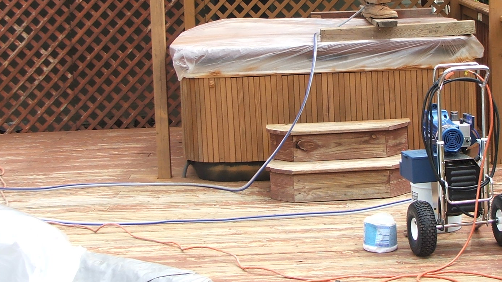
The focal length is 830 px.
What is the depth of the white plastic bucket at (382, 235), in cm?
390.6
